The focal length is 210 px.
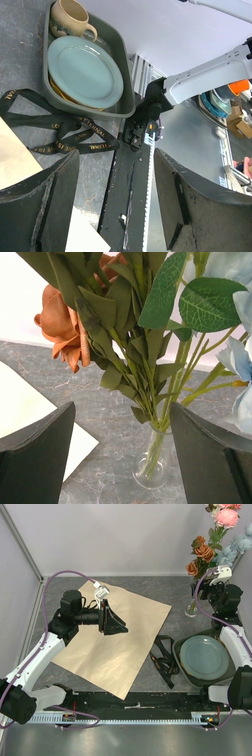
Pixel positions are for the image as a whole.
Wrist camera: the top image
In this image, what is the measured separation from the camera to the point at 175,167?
107 mm

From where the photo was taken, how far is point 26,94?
0.447 metres

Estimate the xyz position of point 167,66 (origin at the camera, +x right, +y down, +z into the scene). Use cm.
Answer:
(16.9, -24.3, 85.3)

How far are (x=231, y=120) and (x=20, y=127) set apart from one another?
10.241ft

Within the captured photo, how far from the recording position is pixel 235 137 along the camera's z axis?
122.09 inches

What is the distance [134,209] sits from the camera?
0.494 metres

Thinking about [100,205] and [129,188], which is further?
[129,188]

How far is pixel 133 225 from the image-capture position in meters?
0.473

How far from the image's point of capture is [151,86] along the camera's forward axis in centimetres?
54.9

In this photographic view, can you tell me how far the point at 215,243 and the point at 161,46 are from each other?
802mm

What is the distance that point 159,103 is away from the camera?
0.531 metres

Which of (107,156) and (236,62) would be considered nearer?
(236,62)

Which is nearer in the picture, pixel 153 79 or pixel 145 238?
pixel 145 238

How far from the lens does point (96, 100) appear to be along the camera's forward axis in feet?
1.698

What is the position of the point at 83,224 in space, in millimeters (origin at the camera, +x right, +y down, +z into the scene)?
(-86, 198, 407)

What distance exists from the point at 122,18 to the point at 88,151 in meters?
0.498

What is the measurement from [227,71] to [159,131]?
29.8 cm
